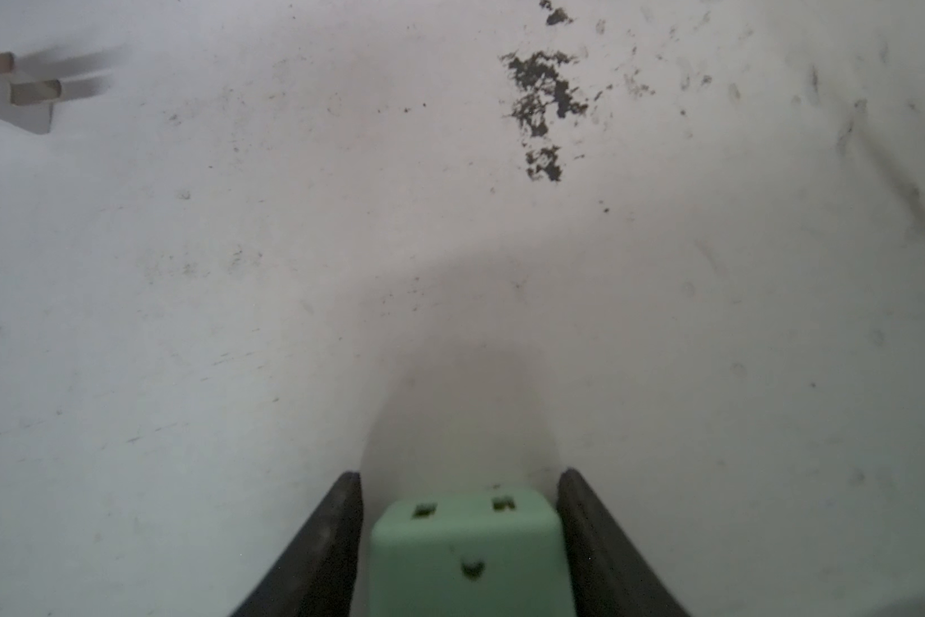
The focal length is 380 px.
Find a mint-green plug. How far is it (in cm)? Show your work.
Location: (469, 556)
Endpoints: (368, 551), (565, 551)
Size in pixels = 565 - 368 = 197 px
Physical size ≈ 4.0 cm
Depth = focal length · physical size / size in pixels = 380 · 4.0 / 197 = 7.7 cm
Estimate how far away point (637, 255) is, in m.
0.11
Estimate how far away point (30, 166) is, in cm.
12.5
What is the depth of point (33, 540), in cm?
9.7
